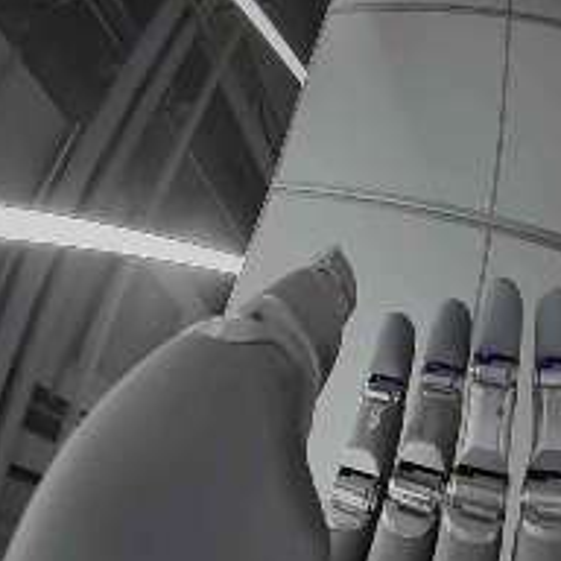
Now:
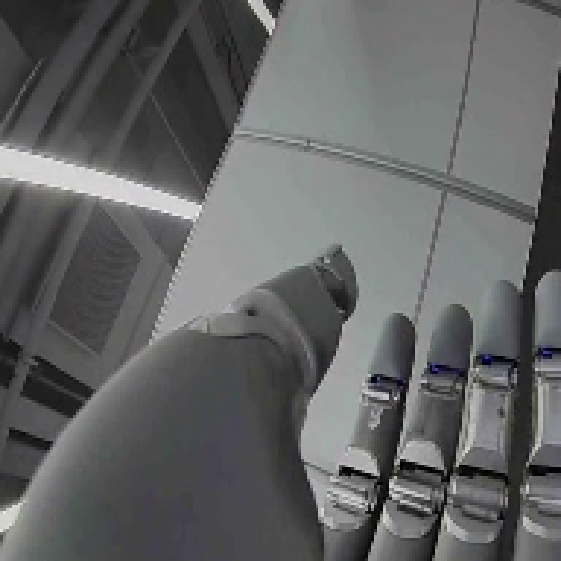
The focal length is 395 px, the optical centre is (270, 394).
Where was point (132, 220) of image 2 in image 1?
[175, 277]
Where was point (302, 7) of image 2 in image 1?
[331, 54]
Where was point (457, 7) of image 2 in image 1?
[486, 38]
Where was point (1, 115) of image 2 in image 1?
[42, 178]
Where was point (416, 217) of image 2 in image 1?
[461, 260]
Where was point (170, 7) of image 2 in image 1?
[203, 63]
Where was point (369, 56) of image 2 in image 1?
[403, 98]
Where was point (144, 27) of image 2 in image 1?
[178, 85]
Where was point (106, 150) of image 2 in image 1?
[146, 208]
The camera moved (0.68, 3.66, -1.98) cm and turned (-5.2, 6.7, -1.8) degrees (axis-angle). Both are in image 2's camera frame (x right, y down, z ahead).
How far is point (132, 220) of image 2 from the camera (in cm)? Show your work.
Match in image 1: (175, 277)
Lens distortion: too large to triangulate
Estimated depth ≈ 278.9 cm
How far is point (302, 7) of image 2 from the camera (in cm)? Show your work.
Match in image 1: (331, 54)
Lens distortion: too large to triangulate
Estimated depth ≈ 149.1 cm
